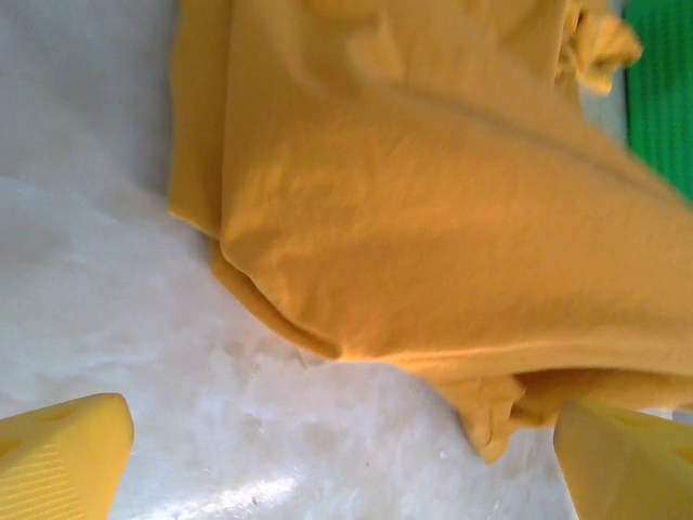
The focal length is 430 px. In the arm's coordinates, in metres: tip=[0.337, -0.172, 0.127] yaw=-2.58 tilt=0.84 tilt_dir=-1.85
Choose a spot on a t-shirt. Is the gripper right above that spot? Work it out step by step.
T-shirt: at (432, 249)
Where the gripper would land: (175, 358)
Gap right in the picture: about 0.076 m
Gap up in the picture: about 0.046 m
Picture right, in the arm's axes = (cos(yaw), sin(yaw)) = (cos(-2.58), sin(-2.58)) = (-0.846, -0.533)
Picture up, in the arm's axes = (-sin(yaw), cos(yaw)) = (0.533, -0.846)
Move = gap right * picture right + gap up * picture up = 0.076 * (-0.846, -0.533) + 0.046 * (0.533, -0.846) = (-0.040, -0.079) m
Goal = tip + move = (0.337, -0.172) + (-0.040, -0.079) = (0.297, -0.251) m
Distance to move = sqrt((-0.040)^2 + (-0.079)^2) = 0.089 m
Lined up (within 0.02 m)? 0.089 >= 0.02, so no
